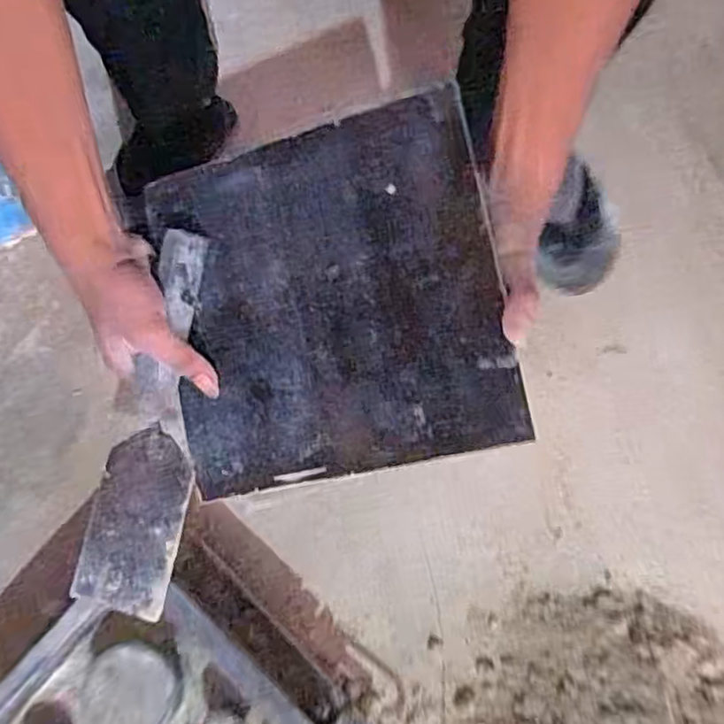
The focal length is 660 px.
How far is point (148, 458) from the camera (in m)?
0.452
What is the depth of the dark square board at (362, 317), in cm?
44.9
